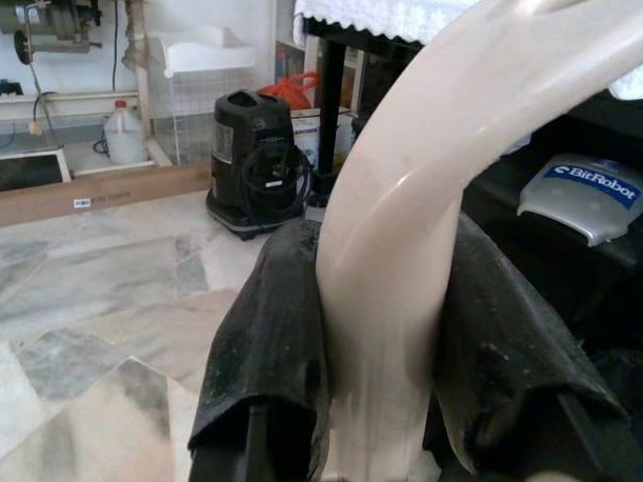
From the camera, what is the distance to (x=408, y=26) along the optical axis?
101.9 centimetres

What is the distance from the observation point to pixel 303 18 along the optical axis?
1.300m

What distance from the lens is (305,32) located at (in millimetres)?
1312

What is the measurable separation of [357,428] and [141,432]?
923mm

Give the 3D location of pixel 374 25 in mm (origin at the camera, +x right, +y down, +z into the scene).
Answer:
(136, -558, 1103)

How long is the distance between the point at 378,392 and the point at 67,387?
41.37 inches

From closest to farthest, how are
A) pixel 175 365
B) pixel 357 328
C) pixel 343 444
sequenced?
pixel 357 328 < pixel 343 444 < pixel 175 365

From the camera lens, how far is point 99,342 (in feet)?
3.334

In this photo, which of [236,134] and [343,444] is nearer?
[343,444]

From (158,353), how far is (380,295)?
3.472 ft

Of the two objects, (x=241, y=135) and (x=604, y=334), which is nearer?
(x=604, y=334)

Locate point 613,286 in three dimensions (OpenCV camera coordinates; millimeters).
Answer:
(519, 81, 765)

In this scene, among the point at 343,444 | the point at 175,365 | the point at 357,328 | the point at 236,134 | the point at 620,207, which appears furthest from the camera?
the point at 236,134

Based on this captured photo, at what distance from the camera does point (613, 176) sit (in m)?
0.799

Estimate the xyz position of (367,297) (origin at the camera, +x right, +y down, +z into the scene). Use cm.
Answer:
(0.7, 0.8, 6.3)

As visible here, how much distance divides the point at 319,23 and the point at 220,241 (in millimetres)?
734

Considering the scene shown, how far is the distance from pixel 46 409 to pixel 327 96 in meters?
1.160

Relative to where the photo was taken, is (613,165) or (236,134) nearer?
(613,165)

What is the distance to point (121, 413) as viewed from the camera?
881 millimetres

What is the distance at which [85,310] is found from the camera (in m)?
1.096

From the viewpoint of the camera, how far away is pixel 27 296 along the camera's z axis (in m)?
1.120

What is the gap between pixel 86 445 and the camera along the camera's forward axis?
0.823m

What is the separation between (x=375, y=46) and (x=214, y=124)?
21.63 inches
